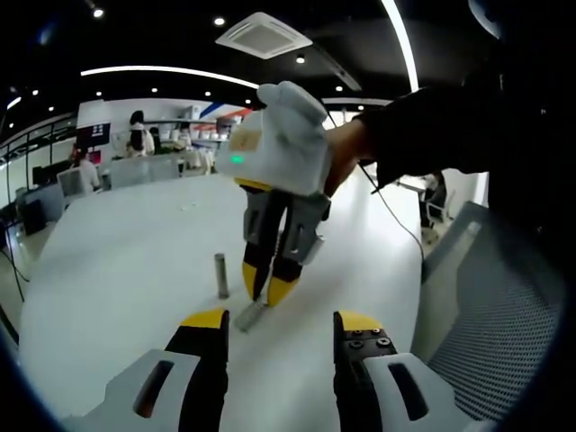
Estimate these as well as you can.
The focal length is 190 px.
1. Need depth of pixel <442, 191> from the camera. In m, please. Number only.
2.612
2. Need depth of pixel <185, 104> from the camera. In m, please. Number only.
3.570
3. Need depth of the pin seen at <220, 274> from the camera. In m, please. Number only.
0.193
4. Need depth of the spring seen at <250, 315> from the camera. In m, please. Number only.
0.187
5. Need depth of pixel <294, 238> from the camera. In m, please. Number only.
0.171
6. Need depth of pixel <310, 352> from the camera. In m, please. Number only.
0.152
